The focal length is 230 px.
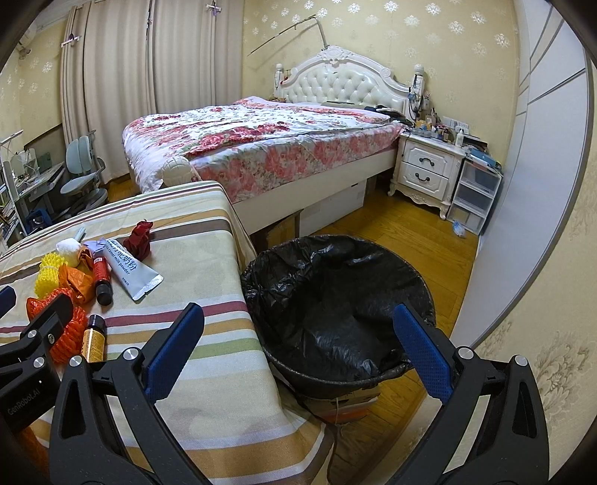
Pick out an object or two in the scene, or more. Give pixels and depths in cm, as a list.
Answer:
- black-lined bin [335, 299]: 40.6 cm

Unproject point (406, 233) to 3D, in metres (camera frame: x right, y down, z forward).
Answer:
(0.705, -0.047, 1.399)

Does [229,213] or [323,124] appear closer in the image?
[229,213]

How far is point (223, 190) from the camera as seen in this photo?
41.7 cm

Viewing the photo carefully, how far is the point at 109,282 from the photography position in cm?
18.9

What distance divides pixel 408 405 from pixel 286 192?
38.82 inches

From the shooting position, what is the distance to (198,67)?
2.13 metres

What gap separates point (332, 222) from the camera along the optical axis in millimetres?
1464

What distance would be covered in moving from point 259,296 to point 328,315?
15.6 centimetres

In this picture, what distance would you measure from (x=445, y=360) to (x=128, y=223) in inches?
16.52

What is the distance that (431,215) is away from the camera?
1.61 meters

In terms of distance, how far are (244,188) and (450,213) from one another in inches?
61.57

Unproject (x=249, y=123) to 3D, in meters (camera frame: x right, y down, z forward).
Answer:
(-0.236, -0.559, 0.977)

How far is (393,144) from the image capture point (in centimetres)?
153.4

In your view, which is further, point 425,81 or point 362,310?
point 425,81

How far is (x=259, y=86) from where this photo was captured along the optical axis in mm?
2794

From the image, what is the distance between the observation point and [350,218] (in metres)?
1.52

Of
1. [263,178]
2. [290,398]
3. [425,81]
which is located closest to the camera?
[290,398]
